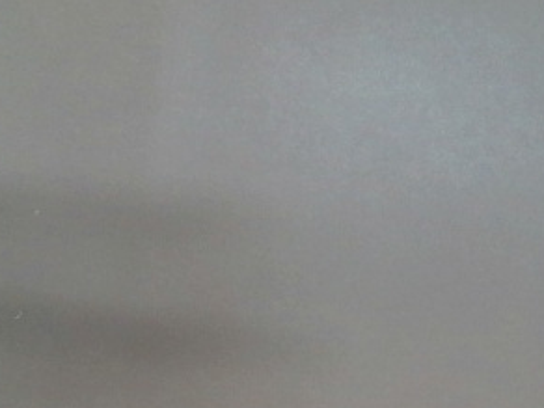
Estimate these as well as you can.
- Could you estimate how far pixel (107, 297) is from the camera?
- about 55.1 cm
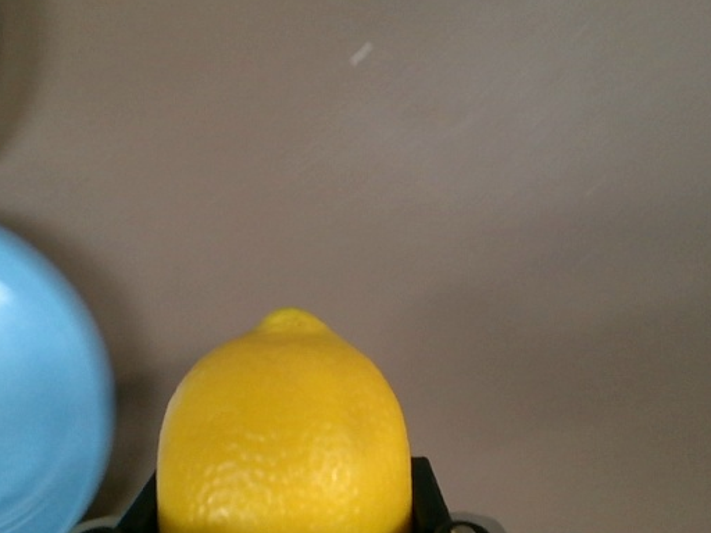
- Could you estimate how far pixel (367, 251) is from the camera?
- about 28.0 cm
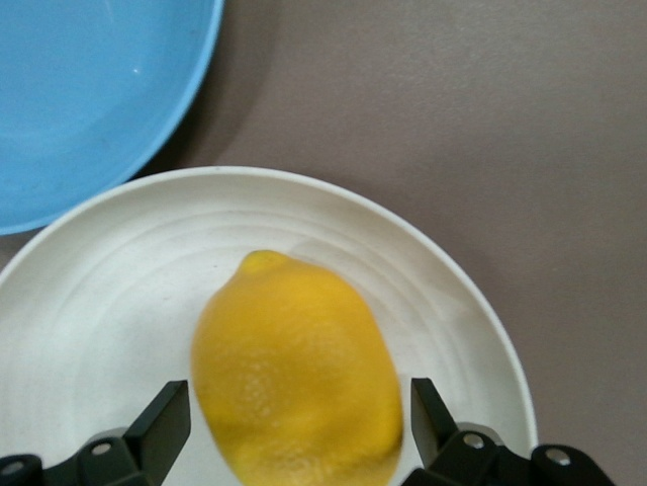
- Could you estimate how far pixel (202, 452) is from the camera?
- about 17.5 cm
